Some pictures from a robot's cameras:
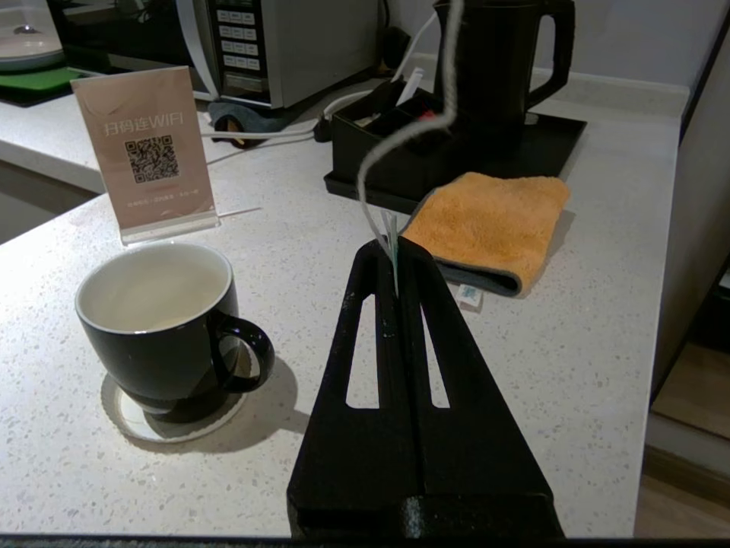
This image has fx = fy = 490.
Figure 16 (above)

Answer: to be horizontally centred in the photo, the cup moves right.
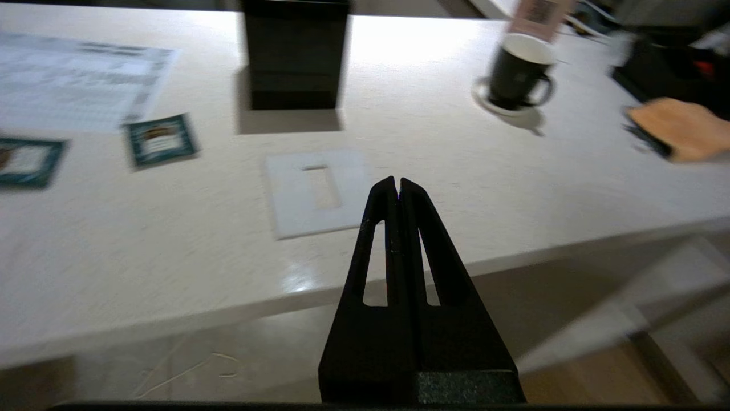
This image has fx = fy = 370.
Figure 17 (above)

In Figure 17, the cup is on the right.
